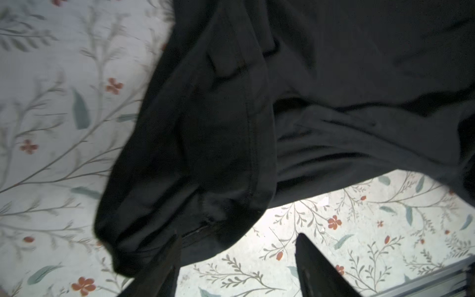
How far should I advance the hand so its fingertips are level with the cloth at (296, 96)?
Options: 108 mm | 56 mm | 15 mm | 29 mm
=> 108 mm
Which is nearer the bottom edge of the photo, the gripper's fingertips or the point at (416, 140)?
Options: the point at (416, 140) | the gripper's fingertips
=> the gripper's fingertips
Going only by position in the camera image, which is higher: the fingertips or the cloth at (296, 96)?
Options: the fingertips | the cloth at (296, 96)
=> the cloth at (296, 96)
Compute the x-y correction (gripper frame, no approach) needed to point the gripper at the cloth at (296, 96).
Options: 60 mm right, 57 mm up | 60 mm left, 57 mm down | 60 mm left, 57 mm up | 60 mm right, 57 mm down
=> 60 mm right, 57 mm up
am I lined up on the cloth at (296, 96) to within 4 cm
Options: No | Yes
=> No
